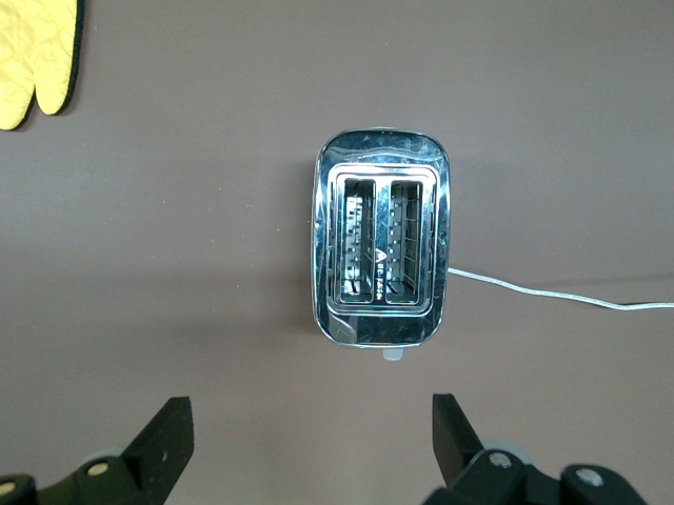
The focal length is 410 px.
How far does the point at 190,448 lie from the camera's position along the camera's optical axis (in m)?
0.15

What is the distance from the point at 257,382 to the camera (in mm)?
654

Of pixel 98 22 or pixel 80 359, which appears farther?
pixel 80 359

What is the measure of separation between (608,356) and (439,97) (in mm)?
494

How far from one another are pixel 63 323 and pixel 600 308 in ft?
2.81

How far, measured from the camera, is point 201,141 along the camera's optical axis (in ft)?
2.02

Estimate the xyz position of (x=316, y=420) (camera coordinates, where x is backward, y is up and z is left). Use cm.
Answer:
(-66.2, -27.1, 3.8)

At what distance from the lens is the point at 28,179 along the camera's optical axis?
61.7cm

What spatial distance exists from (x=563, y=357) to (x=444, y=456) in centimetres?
62.1

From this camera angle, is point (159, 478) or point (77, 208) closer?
point (159, 478)

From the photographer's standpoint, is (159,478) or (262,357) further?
(262,357)

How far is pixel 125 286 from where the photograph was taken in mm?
636

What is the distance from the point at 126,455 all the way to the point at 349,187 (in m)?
0.41

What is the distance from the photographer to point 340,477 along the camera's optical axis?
67.2 cm

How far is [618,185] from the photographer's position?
2.055 feet

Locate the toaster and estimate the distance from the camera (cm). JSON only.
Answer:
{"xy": [381, 254], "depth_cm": 48.4}

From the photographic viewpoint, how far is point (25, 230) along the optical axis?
62.4 cm

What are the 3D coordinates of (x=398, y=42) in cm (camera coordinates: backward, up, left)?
(-60.4, 31.6, -8.8)
